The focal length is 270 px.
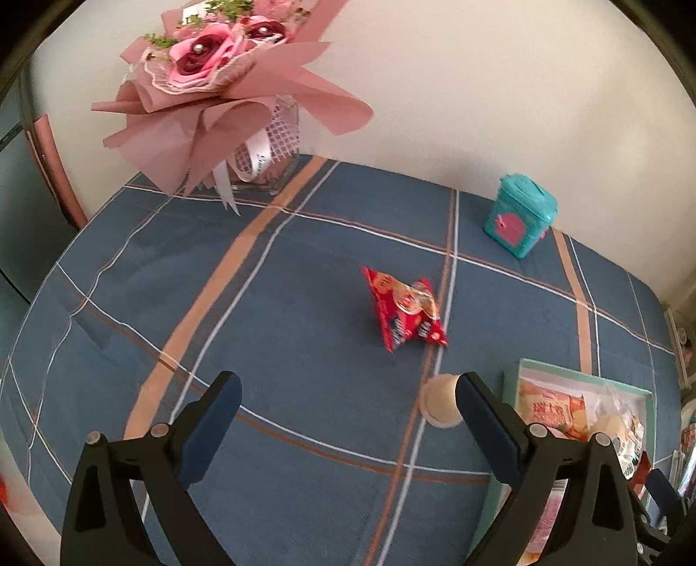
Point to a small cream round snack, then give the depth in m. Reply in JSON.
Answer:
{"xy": [442, 400], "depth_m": 0.181}

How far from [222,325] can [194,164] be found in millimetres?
176

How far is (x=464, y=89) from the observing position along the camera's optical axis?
25.2cm

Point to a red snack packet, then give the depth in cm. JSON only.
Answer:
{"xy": [404, 311], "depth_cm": 19.8}

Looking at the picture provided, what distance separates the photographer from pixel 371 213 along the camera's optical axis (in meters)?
0.322

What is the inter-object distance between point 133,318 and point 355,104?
32.0cm

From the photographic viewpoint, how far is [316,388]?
8.10 inches

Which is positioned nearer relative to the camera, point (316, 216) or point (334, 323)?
point (334, 323)

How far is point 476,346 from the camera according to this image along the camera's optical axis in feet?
0.752

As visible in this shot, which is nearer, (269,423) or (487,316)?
(269,423)

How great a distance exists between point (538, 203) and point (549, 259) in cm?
10.9

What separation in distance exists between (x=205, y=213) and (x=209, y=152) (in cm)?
12.7

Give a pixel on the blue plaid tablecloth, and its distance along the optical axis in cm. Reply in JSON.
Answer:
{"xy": [283, 304], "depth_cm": 24.6}

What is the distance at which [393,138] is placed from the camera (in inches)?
13.76

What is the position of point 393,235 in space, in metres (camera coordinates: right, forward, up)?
(0.055, 0.300, 0.074)

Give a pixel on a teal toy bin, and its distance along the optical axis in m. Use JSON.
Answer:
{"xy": [520, 215], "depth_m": 0.263}

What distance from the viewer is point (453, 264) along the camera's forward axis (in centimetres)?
28.1

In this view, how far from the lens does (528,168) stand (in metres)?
0.304

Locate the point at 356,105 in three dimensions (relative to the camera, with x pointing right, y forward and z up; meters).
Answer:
(0.010, 0.209, 0.188)

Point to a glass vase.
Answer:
(287, 138)

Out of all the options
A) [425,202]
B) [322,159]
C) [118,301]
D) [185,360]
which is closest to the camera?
[185,360]

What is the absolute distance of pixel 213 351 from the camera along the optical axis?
0.216 metres
